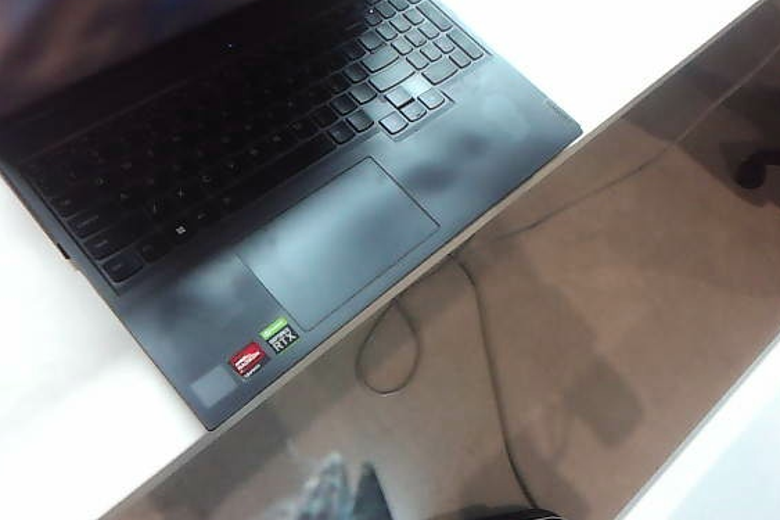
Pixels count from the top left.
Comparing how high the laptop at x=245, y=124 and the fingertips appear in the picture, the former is higher.
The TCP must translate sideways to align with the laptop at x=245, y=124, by 11.0 centimeters left.
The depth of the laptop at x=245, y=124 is 44.6 centimeters.
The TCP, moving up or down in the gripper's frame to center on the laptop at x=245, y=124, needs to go 6.9 centimeters down.
